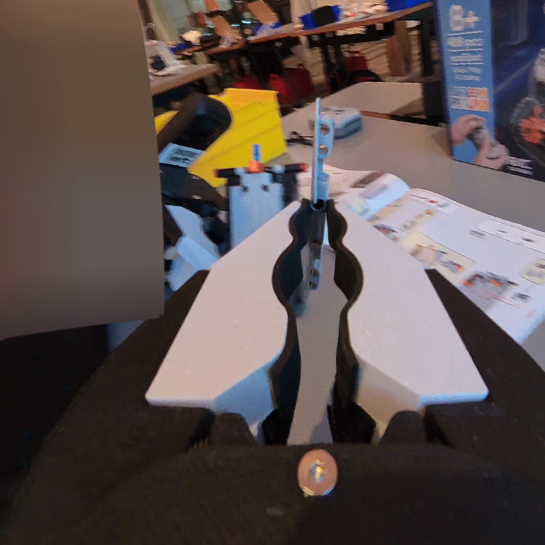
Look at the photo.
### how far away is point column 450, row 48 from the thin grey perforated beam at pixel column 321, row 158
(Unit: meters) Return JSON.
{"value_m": 0.30}

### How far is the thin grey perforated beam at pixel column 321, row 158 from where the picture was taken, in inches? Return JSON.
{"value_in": 5}

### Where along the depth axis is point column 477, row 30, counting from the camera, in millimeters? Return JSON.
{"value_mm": 266}

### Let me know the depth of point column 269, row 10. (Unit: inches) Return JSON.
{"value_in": 120}

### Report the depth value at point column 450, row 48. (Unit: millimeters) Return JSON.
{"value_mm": 300}

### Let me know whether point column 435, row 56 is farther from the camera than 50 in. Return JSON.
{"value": true}

